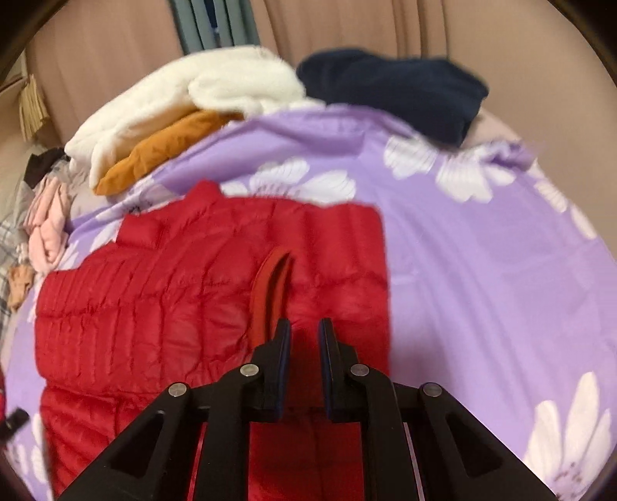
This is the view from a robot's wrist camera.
Determine whether point <492, 388> is positioned at a distance of less than 6 cm from the camera.
no

How far is it from point <316, 98> over to point <162, 173>?
Estimated: 29.7 cm.

How far is point <281, 387> away from point <247, 83>?
Roughly 45.2 cm in a straight line.

